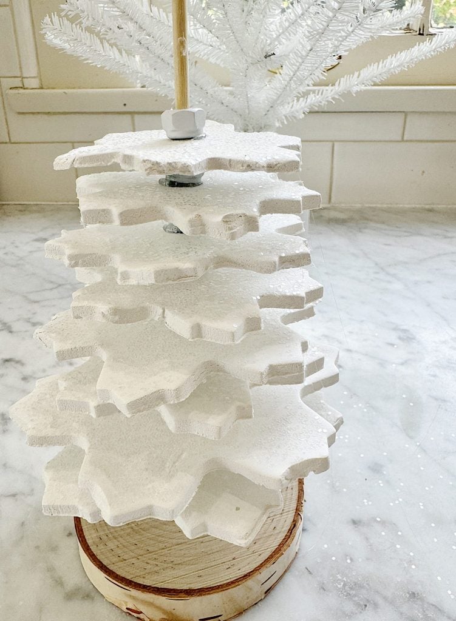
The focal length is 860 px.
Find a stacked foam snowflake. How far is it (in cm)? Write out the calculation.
Location: (185, 339)
Edges: (170, 519), (207, 125)
Size in pixels = sqrt((207 - 170)^2 + (519 - 125)^2) = 396 px
True size ≈ 16.2 cm
Depth = focal length * true size / size in pixels = 860 * 16.2 / 396 = 35.2 cm
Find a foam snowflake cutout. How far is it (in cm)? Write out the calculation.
Location: (178, 461)
Edges: (31, 443), (332, 441)
Size in pixels = sqrt((332 - 31)^2 + (443 - 441)^2) = 301 px
True size ≈ 12.6 cm
Depth = focal length * true size / size in pixels = 860 * 12.6 / 301 = 36.0 cm
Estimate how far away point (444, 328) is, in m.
0.523
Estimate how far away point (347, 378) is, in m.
0.479
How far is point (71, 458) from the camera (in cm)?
37.9
